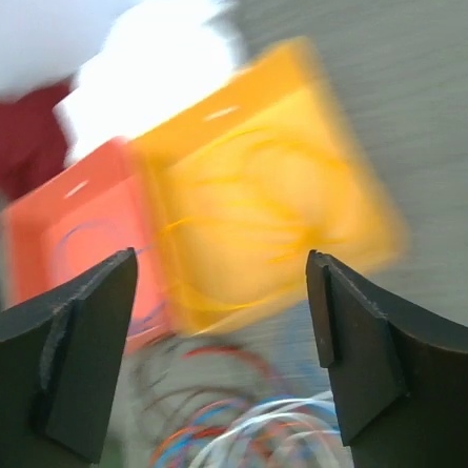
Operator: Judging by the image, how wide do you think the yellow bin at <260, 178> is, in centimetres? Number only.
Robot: 19.8
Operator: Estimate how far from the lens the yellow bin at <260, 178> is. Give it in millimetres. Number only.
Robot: 402
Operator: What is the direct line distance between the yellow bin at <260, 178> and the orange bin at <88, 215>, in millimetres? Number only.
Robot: 221
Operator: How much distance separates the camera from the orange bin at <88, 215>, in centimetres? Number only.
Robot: 49.3
